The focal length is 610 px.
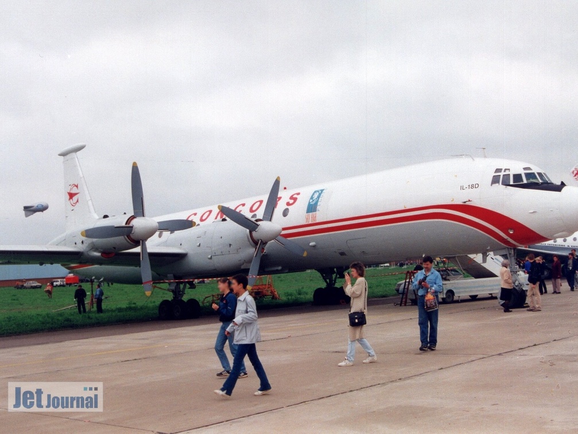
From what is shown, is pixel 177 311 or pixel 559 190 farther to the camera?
pixel 177 311

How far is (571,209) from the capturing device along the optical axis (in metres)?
16.7

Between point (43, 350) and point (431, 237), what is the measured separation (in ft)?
38.3

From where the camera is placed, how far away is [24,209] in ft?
80.3

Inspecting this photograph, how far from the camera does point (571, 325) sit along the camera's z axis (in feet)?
44.1

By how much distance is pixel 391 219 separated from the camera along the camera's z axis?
19922 millimetres

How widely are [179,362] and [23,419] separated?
14.0 ft

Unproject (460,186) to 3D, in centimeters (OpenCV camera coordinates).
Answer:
(523, -92, 1869)

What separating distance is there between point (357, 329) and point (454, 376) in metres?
1.94

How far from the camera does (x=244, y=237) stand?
22.0 meters

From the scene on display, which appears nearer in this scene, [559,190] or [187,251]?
[559,190]

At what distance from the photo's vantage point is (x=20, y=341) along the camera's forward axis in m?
18.2

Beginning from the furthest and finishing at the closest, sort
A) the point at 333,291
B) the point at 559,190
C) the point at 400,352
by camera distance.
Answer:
the point at 333,291 > the point at 559,190 > the point at 400,352

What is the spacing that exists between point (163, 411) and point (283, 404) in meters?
1.52

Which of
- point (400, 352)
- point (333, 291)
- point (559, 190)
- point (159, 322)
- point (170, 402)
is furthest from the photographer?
point (333, 291)

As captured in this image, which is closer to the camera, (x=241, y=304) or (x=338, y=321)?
(x=241, y=304)

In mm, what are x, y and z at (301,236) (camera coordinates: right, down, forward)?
(473, 721, 22922)

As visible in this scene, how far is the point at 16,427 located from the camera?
7.27 meters

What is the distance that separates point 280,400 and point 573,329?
25.2 feet

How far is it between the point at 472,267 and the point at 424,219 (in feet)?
19.9

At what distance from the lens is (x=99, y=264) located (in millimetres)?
22781

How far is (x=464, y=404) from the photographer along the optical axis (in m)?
7.00

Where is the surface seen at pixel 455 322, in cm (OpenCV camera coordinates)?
(420, 266, 1543)
